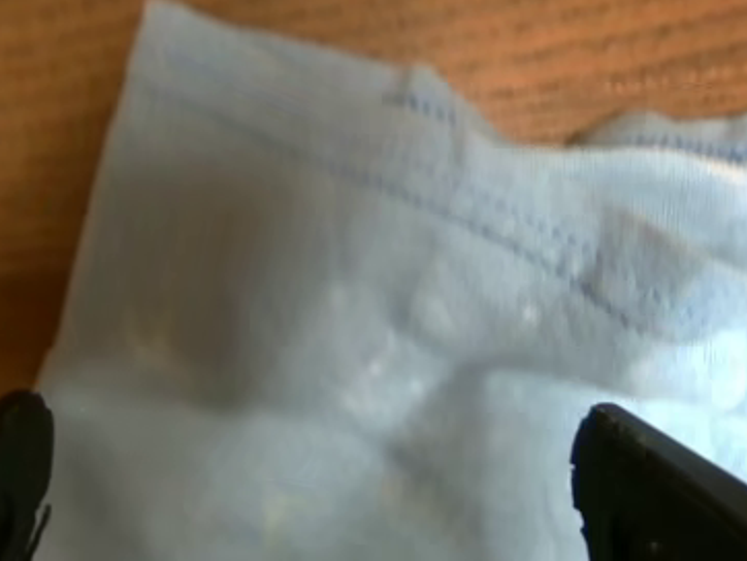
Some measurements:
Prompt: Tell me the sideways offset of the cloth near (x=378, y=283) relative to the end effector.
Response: 1.2 centimetres to the right

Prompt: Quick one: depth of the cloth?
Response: 12.5 centimetres

